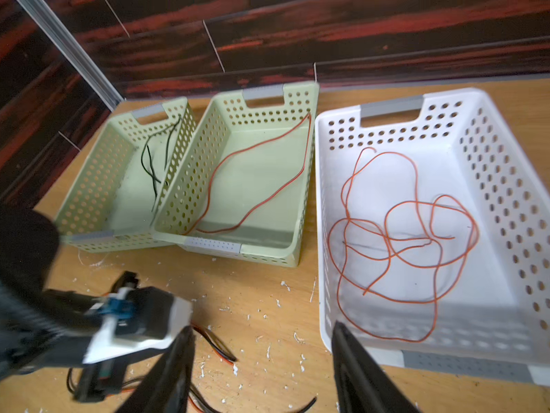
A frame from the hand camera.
Point 454,242 has a depth from the camera of 30.0 cm.
The depth of point 103,234 is 33.0 cm.
Measured point to point, point 200,266 and point 454,242 are 34.9 cm apart.
The direct distance between point 103,234 and point 163,331 works out to 24.9 cm.
The distance between the camera and point 163,331 comes out to 16.2 cm.
Measured from the camera, the farther of point 366,399 and point 249,110 is point 249,110.
Measured from the camera, the farther of point 200,266 and point 268,146 is point 268,146.
